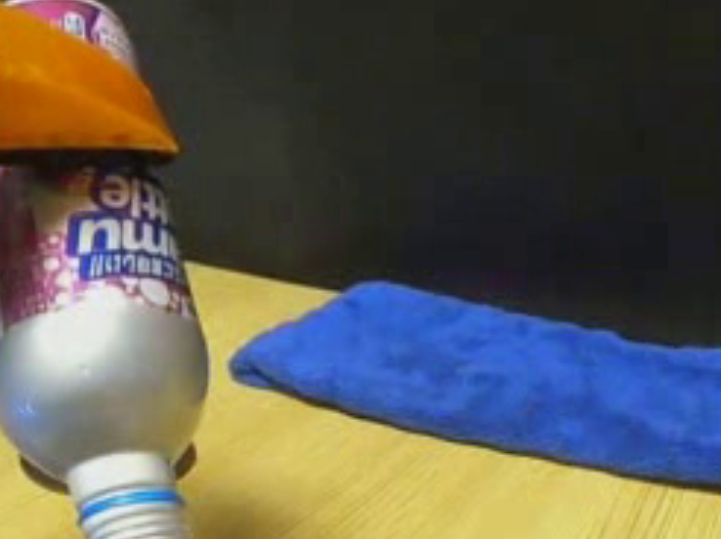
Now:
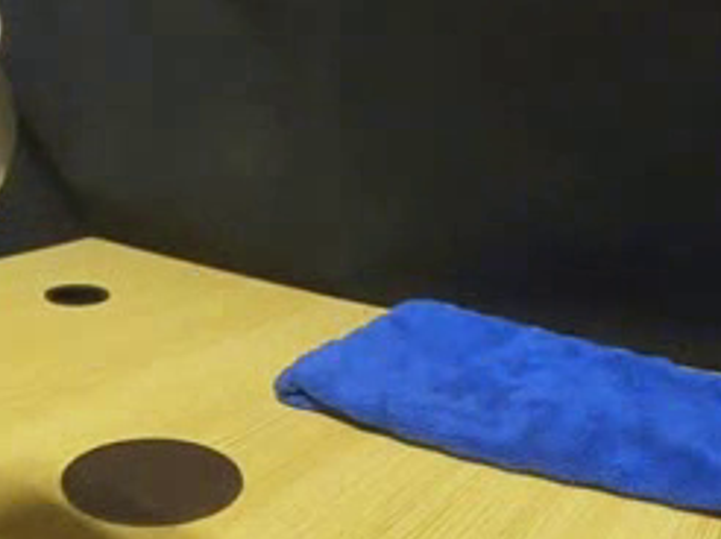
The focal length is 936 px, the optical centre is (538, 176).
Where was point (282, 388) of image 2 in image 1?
[237, 367]
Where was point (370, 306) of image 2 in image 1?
[324, 289]
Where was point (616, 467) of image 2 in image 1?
[558, 436]
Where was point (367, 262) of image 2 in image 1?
[320, 245]
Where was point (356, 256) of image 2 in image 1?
[308, 240]
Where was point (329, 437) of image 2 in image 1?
[281, 413]
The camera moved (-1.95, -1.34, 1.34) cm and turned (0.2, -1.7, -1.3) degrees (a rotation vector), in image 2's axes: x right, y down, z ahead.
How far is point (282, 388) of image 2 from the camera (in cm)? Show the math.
In image 1: (237, 367)
Lens distortion: too large to triangulate
Depth by eye ≈ 56.8 cm
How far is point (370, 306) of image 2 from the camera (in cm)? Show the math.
In image 1: (324, 289)
Lens distortion: too large to triangulate
Depth by eye ≈ 74.0 cm
